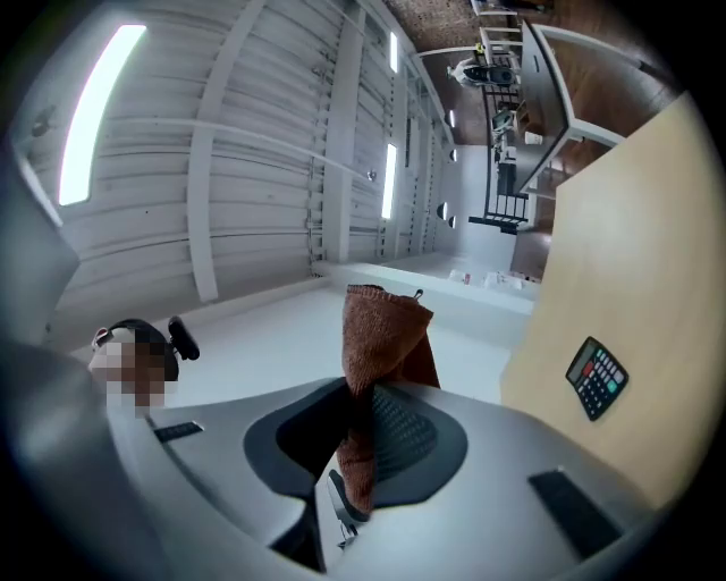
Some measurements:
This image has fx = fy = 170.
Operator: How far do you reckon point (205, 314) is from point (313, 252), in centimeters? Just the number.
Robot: 155.2
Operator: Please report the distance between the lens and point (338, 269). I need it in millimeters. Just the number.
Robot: 2020
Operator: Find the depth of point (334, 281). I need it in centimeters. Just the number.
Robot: 208.5
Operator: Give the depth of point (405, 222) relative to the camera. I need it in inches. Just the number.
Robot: 177.1
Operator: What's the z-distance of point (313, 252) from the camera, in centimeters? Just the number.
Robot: 230.9
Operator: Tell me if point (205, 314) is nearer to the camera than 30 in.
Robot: no
